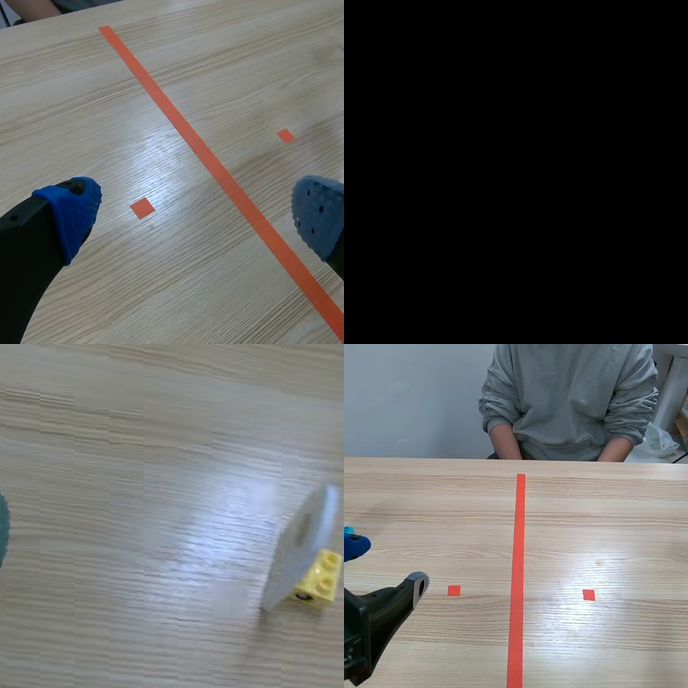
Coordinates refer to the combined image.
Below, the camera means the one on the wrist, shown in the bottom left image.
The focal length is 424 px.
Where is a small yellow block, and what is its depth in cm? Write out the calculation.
Position in the image: (320, 577)
Opposite edges: (313, 598), (324, 549)
Apparent span = √((324 − 313)² + (598 − 549)²) = 50 px
Real span ≈ 3.2 cm
Distance = focal length × real span / apparent span = 424 × 3.2 / 50 = 27.1 cm
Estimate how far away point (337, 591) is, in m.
0.28
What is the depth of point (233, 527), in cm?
29.3
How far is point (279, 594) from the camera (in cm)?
23.9
